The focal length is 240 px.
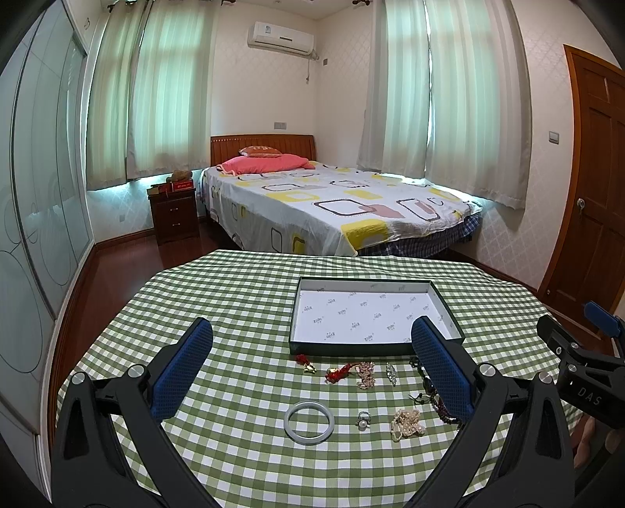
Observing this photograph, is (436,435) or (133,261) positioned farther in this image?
(133,261)

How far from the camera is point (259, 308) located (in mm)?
489

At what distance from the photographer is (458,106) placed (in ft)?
4.340

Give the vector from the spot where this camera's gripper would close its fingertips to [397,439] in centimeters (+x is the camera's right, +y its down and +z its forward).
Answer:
(11.1, 20.9, 9.7)

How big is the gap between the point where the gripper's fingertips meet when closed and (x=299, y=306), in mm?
377

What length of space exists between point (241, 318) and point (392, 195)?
115.6 cm

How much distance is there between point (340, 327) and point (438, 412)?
0.246 meters

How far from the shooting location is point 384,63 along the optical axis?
167.3 centimetres

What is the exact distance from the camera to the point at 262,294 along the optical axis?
537 millimetres

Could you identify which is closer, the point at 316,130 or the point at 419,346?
the point at 419,346

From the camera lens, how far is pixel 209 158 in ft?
6.941

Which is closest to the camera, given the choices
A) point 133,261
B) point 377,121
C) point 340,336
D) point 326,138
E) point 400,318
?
point 340,336

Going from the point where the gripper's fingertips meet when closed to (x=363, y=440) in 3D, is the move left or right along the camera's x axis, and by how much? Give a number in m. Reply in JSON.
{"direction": "right", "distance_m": 0.065}

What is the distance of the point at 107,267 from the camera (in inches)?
57.62

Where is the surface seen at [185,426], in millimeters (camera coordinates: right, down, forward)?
(-175, 238, 230)

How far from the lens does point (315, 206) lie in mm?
971

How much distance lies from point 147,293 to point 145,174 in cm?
191.5

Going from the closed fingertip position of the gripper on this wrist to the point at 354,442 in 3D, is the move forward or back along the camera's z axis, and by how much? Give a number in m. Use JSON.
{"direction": "forward", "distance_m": 0.104}

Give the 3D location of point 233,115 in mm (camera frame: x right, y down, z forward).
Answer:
(-863, -1486, 2205)

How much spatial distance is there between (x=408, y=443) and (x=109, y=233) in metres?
2.729

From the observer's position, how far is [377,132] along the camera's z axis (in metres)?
2.006

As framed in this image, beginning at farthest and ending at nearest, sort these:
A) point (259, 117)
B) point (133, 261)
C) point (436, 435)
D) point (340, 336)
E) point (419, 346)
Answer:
point (259, 117) → point (133, 261) → point (340, 336) → point (436, 435) → point (419, 346)

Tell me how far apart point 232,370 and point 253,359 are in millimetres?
42

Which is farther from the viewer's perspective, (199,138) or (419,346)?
(199,138)

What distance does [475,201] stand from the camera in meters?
1.509

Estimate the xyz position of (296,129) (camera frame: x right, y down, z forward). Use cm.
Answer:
(-20.4, -152.5, 273.0)

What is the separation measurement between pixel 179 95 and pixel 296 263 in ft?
7.350
